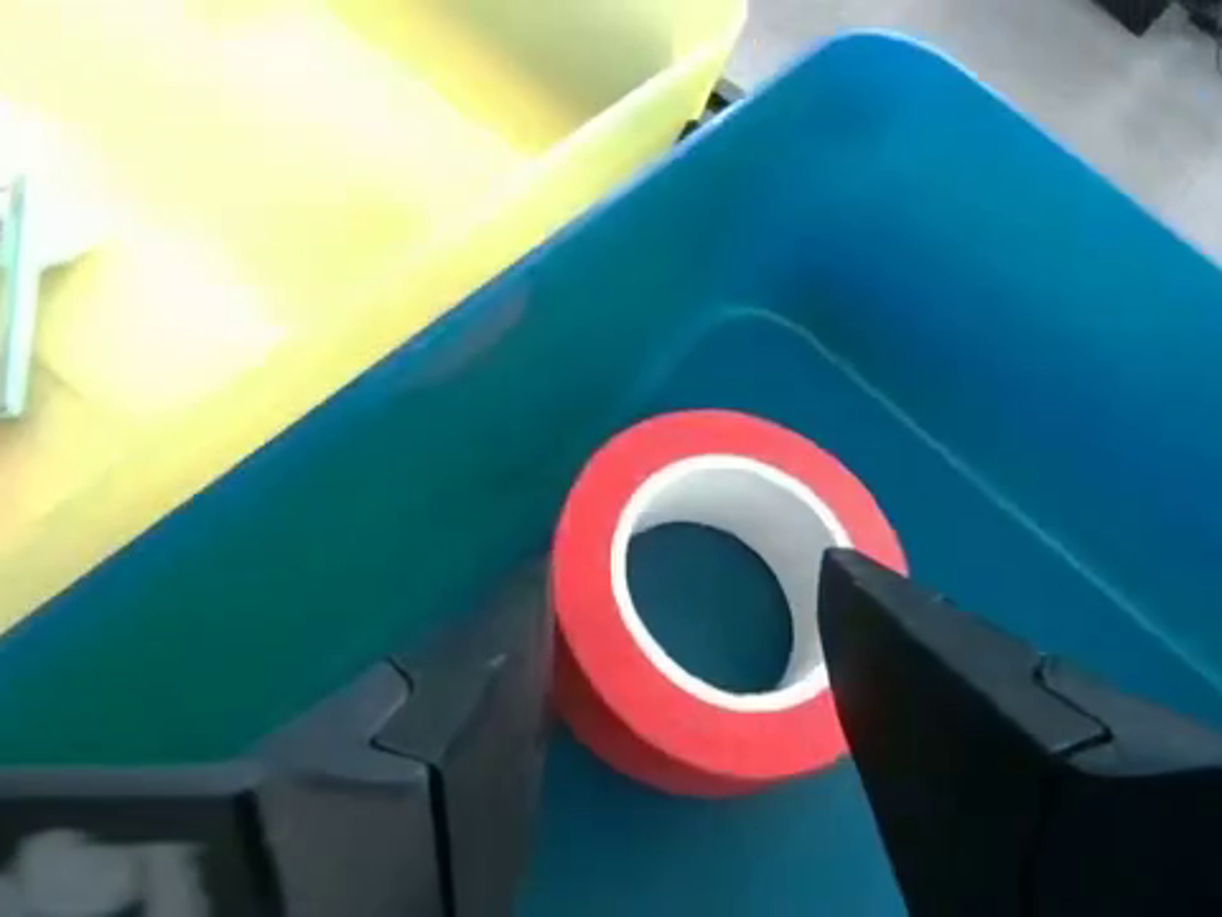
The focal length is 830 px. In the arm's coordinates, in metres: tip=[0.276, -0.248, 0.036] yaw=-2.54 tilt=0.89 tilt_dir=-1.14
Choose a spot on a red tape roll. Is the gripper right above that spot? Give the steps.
Red tape roll: at (706, 612)
Where the gripper would land: (673, 639)
Error right in the image ≈ 0.013 m
Error up in the image ≈ 0.013 m
Image right, in the arm's axes = (cos(yaw), sin(yaw)) = (cos(-2.54), sin(-2.54)) = (-0.824, -0.566)
Image up, in the arm's axes = (-sin(yaw), cos(yaw)) = (0.566, -0.824)
Move = error right · image right + error up · image up = 0.013 · (-0.824, -0.566) + 0.013 · (0.566, -0.824) = (-0.003, -0.018) m
Goal = tip + move = (0.276, -0.248) + (-0.003, -0.018) = (0.273, -0.266) m
Length of the move = √((-0.003)² + (-0.018)²) = 0.018 m
Lined up (within 0.02 m)? 0.018 < 0.02, so yes
